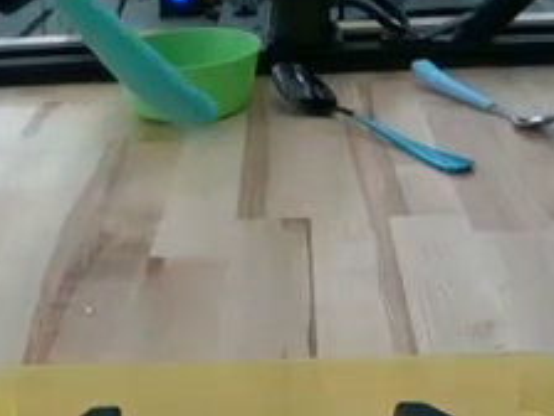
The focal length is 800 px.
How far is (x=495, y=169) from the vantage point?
1.740 feet

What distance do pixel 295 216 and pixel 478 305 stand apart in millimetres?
131

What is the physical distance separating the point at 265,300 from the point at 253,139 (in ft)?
0.706

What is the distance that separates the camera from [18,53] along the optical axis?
776 millimetres

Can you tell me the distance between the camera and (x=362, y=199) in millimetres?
498

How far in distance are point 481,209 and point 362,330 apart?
14.5cm

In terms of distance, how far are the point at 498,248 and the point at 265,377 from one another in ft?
0.749

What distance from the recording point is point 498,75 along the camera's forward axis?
702 millimetres

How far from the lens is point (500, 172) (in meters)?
0.527

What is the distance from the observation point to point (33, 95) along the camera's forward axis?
0.713 metres

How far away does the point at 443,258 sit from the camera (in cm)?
43.0

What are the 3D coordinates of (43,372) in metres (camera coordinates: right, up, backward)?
(-0.072, -0.050, -0.236)

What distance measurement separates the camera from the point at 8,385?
236mm

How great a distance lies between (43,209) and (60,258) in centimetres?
7.0

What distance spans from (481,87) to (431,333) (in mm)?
357

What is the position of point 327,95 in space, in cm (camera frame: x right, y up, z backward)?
(3.7, 8.5, -63.7)

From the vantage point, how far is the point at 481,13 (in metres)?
0.721

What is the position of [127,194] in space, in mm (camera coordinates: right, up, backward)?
(-97, 8, -513)
